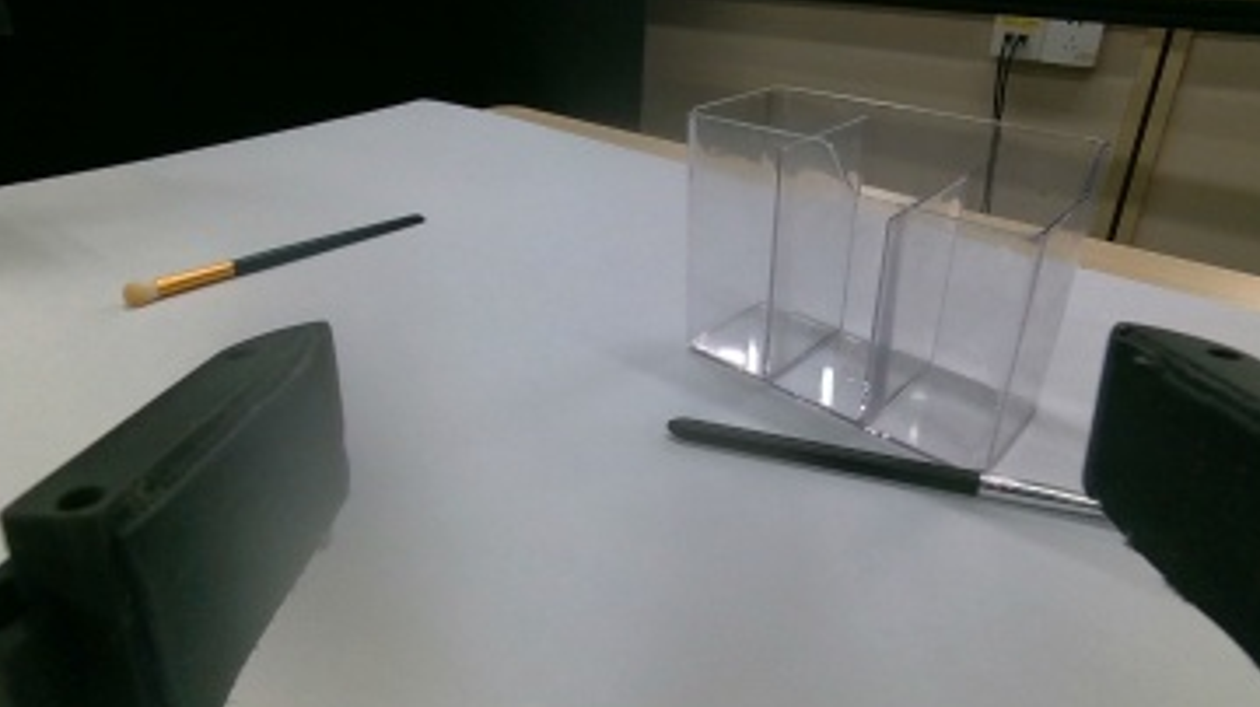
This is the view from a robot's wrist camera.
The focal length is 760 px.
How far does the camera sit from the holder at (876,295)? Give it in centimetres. Depth: 24.6 centimetres.
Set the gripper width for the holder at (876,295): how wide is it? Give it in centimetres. Something like 12.9 centimetres.
